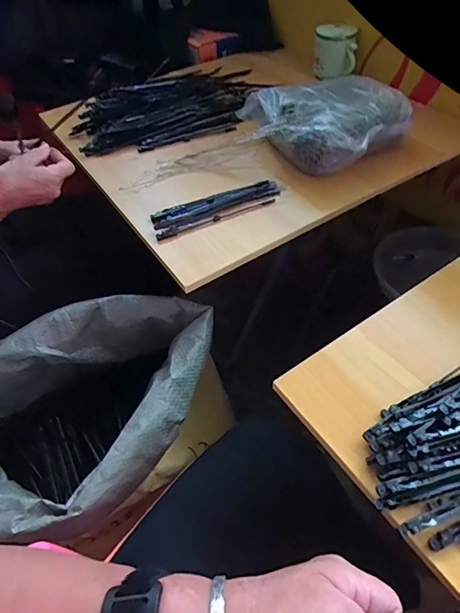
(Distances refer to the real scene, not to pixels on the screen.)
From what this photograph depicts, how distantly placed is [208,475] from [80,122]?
24.88 inches

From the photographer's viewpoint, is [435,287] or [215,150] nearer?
[435,287]

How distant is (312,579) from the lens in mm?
237

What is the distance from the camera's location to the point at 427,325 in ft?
1.379

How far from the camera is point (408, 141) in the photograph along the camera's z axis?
2.203 feet

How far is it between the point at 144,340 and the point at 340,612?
45.8cm

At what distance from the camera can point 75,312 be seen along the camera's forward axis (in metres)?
0.572

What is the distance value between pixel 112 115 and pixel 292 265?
436 mm

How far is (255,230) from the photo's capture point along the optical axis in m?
0.529

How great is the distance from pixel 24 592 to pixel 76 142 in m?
0.696

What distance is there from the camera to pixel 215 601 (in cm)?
23.6

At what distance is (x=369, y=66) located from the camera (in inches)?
31.09

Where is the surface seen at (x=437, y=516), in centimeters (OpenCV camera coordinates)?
(15.4, 15.6, 29.8)

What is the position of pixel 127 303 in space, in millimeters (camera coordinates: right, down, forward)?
(-147, -5, 577)

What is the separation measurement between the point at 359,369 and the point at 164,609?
256 millimetres

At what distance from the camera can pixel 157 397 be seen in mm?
487

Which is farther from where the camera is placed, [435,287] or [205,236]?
[205,236]

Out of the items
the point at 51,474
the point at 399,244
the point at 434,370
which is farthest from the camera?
the point at 399,244

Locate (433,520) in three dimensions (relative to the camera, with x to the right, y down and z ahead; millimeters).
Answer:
(150, 158, 296)

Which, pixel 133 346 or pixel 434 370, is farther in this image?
pixel 133 346

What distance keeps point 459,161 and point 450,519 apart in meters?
0.690

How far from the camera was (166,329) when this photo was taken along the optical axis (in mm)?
611

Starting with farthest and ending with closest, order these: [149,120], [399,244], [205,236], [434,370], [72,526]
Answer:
1. [399,244]
2. [149,120]
3. [205,236]
4. [72,526]
5. [434,370]
